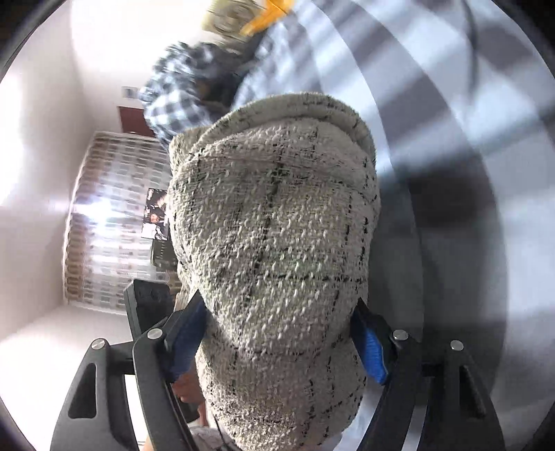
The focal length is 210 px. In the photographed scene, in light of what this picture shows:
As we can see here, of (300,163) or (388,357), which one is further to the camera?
(300,163)

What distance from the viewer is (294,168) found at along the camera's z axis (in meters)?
0.10

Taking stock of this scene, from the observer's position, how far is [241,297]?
93 mm

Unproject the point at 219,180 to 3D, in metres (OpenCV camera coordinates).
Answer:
(-0.029, -0.027, 0.099)

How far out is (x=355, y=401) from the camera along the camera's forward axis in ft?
0.33

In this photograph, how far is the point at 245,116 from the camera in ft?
0.33

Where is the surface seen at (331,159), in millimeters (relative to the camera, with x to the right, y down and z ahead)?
(26, -37, 96)

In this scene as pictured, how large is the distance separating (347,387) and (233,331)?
7.7 cm

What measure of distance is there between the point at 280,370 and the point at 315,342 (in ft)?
0.07

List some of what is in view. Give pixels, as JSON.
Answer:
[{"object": "lit curtain", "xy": [103, 215]}, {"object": "bedcover", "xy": [451, 138]}]

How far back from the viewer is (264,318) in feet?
0.29

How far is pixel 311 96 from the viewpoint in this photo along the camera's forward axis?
0.10 m

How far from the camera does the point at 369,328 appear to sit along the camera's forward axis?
84 millimetres

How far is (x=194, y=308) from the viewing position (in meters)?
0.09

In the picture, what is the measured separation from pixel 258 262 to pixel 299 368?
55mm

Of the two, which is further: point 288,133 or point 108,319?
point 108,319

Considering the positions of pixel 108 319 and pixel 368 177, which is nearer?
pixel 368 177
